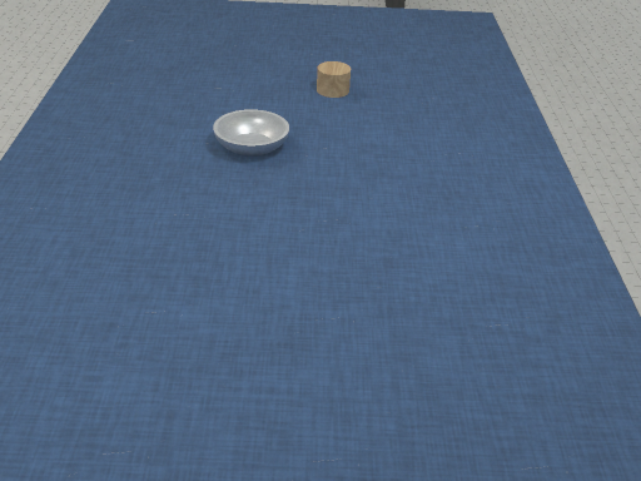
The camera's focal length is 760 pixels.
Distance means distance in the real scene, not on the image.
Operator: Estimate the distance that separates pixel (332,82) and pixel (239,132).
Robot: ~17.1 cm.
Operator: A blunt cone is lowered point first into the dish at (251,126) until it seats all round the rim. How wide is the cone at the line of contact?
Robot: ~8.6 cm.
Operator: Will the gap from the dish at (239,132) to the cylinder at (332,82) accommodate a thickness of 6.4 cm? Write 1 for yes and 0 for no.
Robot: 1
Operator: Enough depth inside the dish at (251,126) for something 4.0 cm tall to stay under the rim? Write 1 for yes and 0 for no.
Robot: 0
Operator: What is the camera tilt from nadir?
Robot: ~54°.
